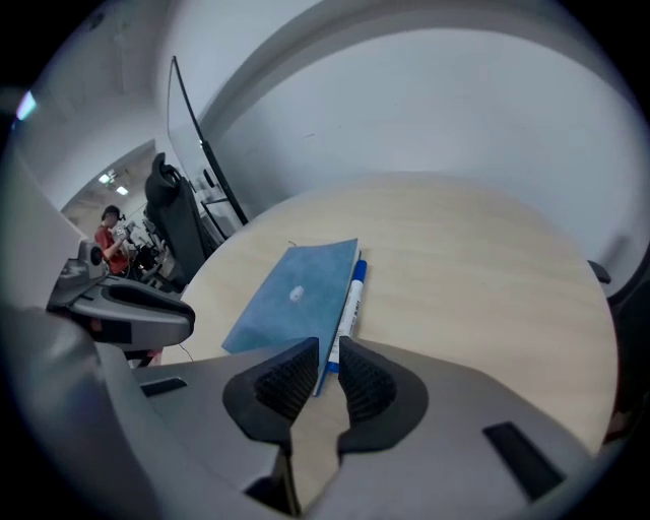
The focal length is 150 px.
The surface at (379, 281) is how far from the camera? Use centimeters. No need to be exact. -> Approximately 21 cm
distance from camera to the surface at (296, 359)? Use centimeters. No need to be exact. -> Approximately 7 cm
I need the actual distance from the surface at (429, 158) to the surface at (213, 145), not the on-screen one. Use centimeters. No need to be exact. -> Approximately 192 cm
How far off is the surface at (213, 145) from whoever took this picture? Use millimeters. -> Approximately 1177 mm
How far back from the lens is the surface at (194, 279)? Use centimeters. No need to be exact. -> Approximately 37 cm
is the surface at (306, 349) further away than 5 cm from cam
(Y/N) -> Y
